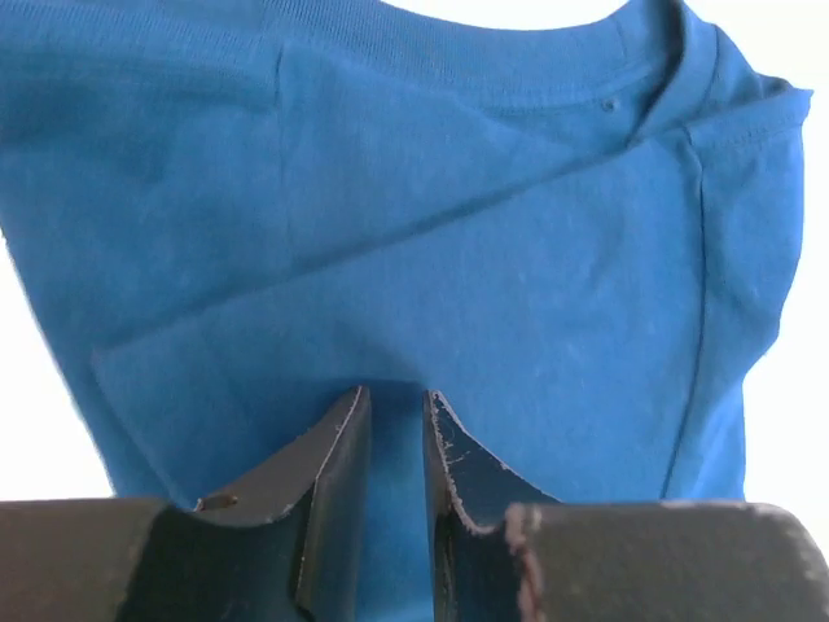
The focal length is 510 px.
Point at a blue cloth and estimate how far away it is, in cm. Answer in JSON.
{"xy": [272, 206], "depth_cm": 13.7}
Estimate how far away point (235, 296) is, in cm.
13.5
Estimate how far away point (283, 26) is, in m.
0.13
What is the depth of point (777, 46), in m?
0.21
